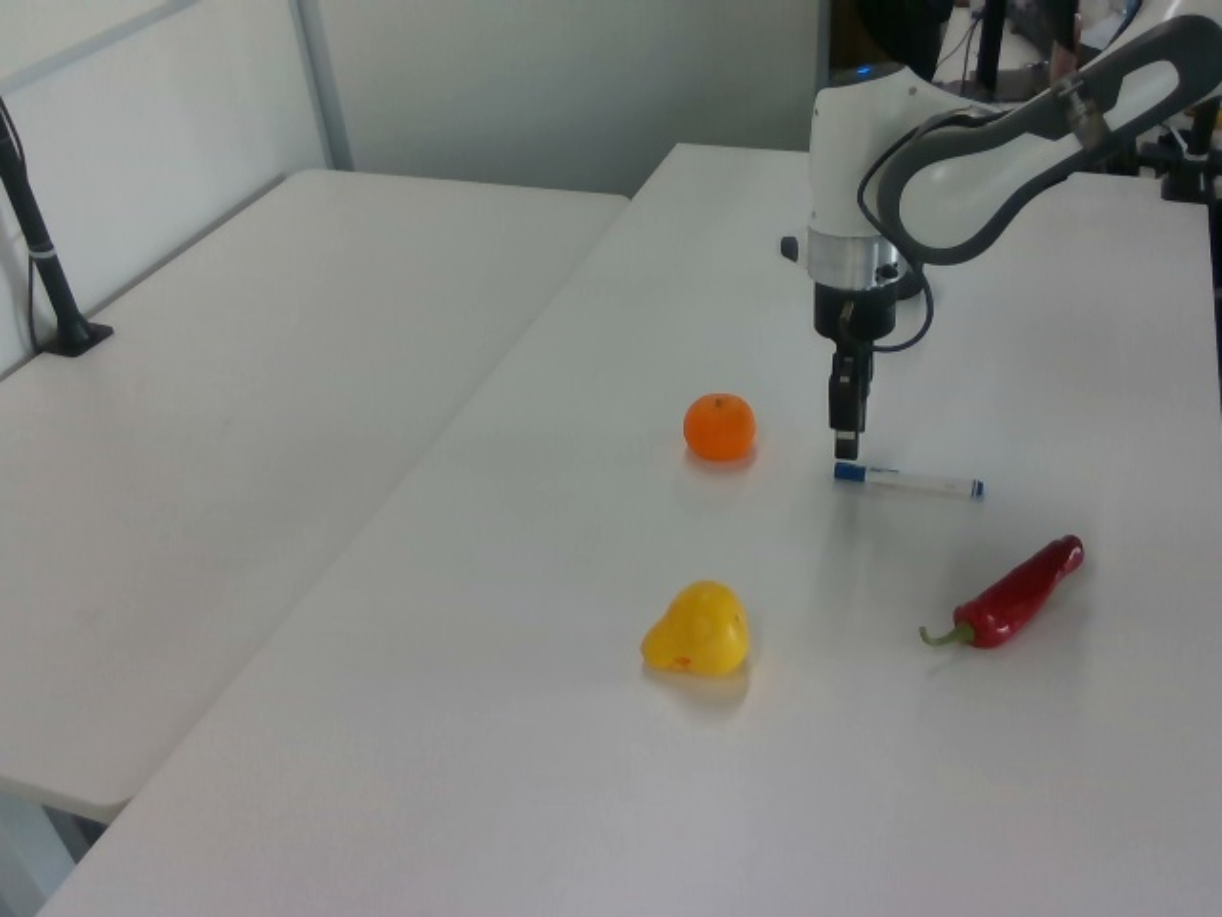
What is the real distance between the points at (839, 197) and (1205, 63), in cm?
29.1
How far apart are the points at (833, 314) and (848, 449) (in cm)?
13.6
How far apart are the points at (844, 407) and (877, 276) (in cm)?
12.2
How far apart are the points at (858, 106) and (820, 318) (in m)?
0.197
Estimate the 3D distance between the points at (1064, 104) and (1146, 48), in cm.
6.1
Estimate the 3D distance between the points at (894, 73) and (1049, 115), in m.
0.155
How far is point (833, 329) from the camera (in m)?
1.055
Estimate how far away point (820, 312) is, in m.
1.061
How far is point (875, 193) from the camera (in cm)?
98.0
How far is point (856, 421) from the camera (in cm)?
106.4
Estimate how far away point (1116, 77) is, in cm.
81.3
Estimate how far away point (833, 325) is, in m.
1.053
